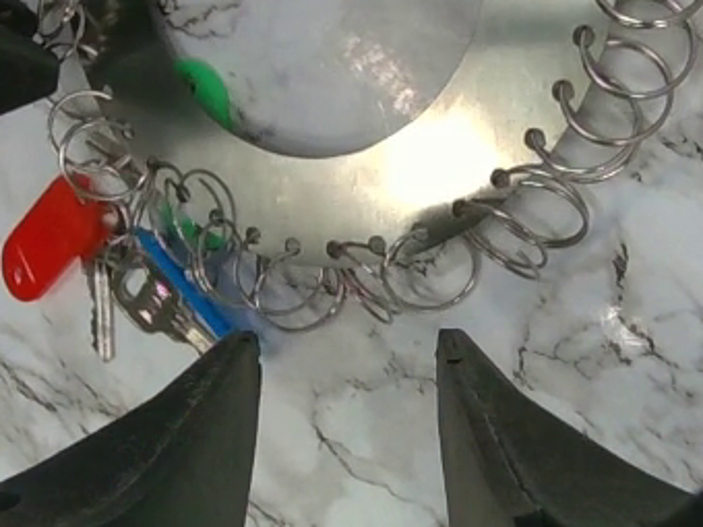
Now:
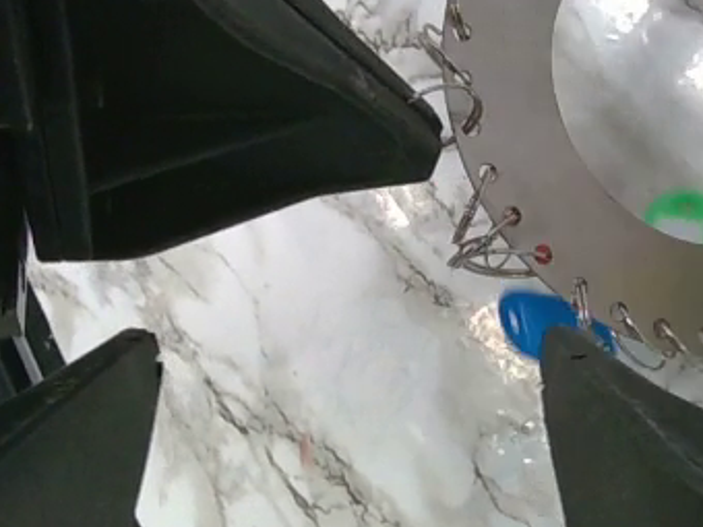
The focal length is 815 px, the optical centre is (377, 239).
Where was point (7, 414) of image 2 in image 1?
on the gripper
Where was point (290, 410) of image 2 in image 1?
[94, 380]
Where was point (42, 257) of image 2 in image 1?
moved
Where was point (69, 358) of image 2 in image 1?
out of view
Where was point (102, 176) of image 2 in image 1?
moved
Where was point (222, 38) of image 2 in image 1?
moved
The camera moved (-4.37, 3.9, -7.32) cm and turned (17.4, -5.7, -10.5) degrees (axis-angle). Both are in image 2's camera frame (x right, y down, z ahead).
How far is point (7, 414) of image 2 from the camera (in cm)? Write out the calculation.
Match in image 1: it moves with the camera, so can't triangulate
Depth by eye ≈ 10.3 cm
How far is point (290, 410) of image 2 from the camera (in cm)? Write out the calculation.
Match in image 1: (94, 380)
Lens distortion: small
Without the rotation = (94, 380) rotated by (-17.4, 5.7, 10.5) degrees = (115, 594)
Parallax in y = 594 − 410 = 184 px
Pixels from centre = 594 − 239 = 355 px
Depth = (focal length × move down − pixels from centre × move ahead) ÷ parallax = (815 × 3.9 − 355 × (-7.32)) ÷ 184 = (3178.5 − (-2598.6)) ÷ 184 = 5777.1 ÷ 184 = 31.4 cm
